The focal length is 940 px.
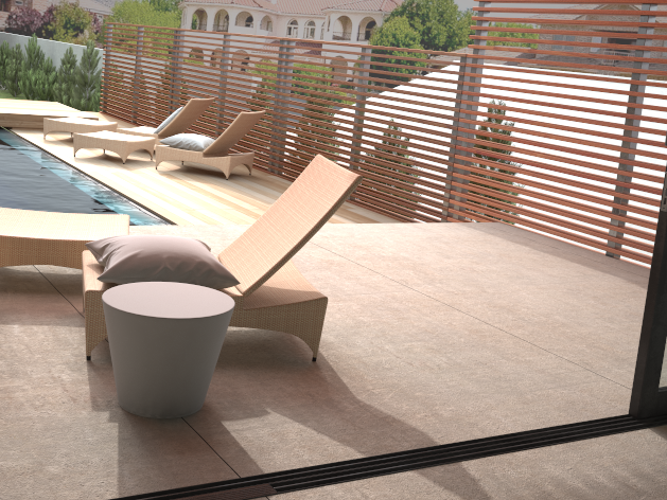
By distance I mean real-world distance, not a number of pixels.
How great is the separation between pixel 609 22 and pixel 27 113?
31.3ft

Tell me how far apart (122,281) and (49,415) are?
71cm

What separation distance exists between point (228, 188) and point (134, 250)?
6.61 meters

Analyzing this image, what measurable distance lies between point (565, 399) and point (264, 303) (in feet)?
4.36

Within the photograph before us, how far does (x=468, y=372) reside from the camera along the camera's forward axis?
419 cm

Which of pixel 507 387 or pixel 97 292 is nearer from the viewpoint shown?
pixel 97 292

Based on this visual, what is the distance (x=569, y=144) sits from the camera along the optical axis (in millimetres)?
15627

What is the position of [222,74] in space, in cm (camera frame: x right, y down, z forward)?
(-159, -250, 1323)

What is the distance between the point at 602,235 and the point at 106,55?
1267 centimetres

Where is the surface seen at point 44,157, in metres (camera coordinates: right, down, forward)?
(-3.54, -1.14, 11.41)

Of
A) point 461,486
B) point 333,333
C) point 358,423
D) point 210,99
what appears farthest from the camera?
point 210,99

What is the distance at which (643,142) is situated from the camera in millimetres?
6864

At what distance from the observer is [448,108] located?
28.9 ft

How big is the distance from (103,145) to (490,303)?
24.1 feet

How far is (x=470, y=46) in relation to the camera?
8.50 metres

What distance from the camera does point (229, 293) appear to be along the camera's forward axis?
156 inches

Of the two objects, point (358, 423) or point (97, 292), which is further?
point (97, 292)

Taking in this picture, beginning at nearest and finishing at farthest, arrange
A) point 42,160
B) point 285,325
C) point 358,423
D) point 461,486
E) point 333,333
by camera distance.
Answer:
point 461,486 < point 358,423 < point 285,325 < point 333,333 < point 42,160

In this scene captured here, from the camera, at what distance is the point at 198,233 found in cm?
648

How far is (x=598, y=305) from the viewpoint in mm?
5636

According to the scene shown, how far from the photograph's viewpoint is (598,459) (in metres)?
3.35

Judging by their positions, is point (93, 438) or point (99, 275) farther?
point (99, 275)

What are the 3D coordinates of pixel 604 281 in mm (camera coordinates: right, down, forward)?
(1822, 207, 6321)
